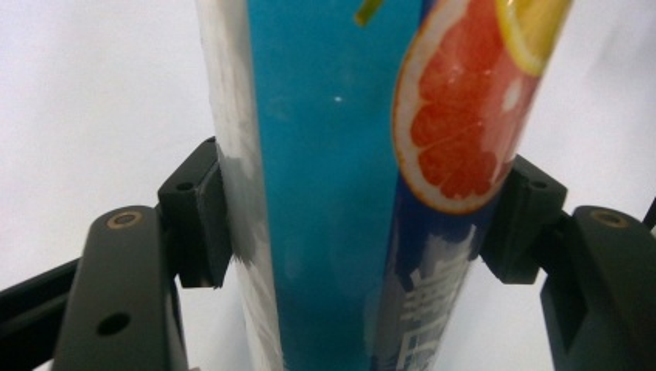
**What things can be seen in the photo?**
black gripper jaws, a printed package, a white surface

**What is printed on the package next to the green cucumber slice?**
No cucumber slice is visible; citrus fruit is shown

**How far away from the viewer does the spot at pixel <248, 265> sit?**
8.4cm.

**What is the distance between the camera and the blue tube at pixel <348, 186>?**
5.9cm.

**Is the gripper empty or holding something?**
It is holding a package between its two jaws.

